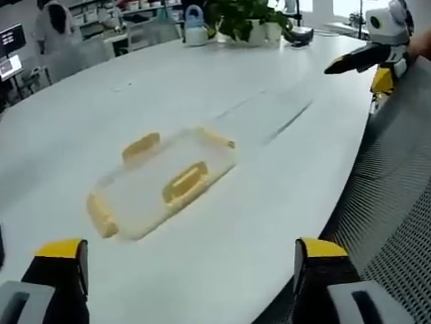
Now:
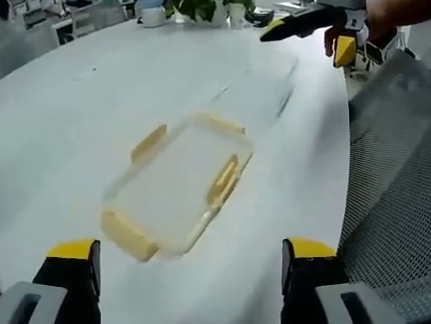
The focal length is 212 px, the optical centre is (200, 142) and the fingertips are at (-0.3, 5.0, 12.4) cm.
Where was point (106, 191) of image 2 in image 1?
[99, 182]
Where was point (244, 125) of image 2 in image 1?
[234, 140]
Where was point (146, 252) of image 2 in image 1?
[106, 229]
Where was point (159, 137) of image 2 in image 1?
[151, 144]
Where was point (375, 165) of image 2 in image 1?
[377, 187]
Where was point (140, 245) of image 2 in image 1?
[103, 222]
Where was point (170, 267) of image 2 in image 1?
[124, 247]
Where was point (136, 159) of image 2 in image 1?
[126, 159]
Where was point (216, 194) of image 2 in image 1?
[176, 194]
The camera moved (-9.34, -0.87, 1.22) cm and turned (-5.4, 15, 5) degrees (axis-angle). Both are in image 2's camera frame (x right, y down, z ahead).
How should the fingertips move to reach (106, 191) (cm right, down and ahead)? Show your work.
Same point in image 1: (99, 182)
Lens distortion: significant, but it mostly cancels in the depth
Corrected for the turn = (99, 182) rotated by (5.4, -15, -5) degrees = (26, 180)
Shift in x = 26 − 106 = -80 px
Pixels from centre = 26 − 200 = -174 px
Depth = (focal length × move right − pixels from centre × move ahead) ÷ shift = (212 × (-9.34) − (-174) × 1.22) ÷ (-80) = (-1980.08 − (-212.28)) ÷ (-80) = -1767.8 ÷ (-80) = 22.1 cm
Right of the camera ≈ -10.8 cm
Down from the camera ≈ 5.5 cm
From the fingertips = (right, down, depth) − fingertips = (-10.8, 5.5, 22.1) − (-0.3, 5.0, 12.4) = (-10.5, 0.5, 9.7) cm
Between the fingers? no
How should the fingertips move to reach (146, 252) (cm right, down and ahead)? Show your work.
Same point in image 1: (106, 229)
Lens distortion: too large to triangulate
Depth ≈ 15.9 cm
Right of the camera ≈ -4.6 cm
Down from the camera ≈ 9.3 cm
From the fingertips = (right, down, depth) − fingertips = (-4.6, 9.3, 15.9) − (-0.3, 5.0, 12.4) = (-4.3, 4.3, 3.5) cm
Between the fingers? no
